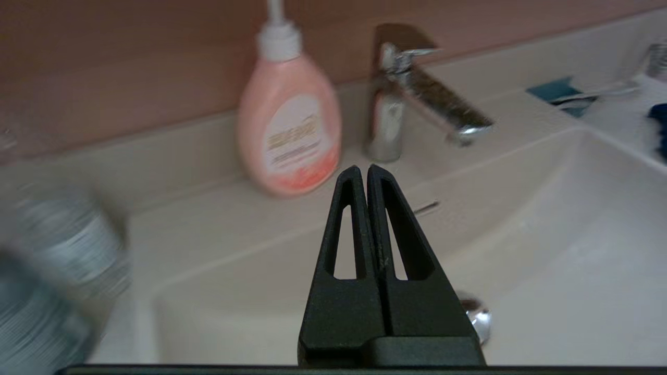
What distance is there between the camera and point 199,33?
1.028ft

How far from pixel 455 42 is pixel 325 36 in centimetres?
19.0

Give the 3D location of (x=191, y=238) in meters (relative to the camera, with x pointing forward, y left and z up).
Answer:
(0.361, 0.152, -0.048)

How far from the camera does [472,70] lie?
46.9cm

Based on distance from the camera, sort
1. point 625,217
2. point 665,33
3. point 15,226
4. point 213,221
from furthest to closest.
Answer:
point 665,33, point 625,217, point 213,221, point 15,226

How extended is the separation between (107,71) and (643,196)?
24.38 inches

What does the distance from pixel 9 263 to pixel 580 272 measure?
23.41 inches

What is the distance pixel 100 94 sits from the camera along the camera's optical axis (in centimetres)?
30.5

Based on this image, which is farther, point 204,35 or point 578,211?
point 578,211

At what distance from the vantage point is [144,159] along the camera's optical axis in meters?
0.358

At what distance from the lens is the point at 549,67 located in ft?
1.726

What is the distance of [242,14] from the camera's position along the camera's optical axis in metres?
0.320

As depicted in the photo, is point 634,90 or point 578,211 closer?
point 578,211

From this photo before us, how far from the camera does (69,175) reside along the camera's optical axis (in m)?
0.331

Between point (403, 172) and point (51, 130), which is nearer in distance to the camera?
point (51, 130)

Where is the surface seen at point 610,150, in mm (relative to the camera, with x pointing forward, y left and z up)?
(445, -370, 58)

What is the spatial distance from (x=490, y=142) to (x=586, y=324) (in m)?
0.246

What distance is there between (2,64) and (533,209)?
0.612 metres

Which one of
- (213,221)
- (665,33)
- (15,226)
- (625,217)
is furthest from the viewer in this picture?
(665,33)

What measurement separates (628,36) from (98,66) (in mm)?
769

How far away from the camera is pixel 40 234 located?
28.8 centimetres

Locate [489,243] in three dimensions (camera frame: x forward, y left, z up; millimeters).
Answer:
(482, -224, -71)

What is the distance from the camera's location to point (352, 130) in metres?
0.443
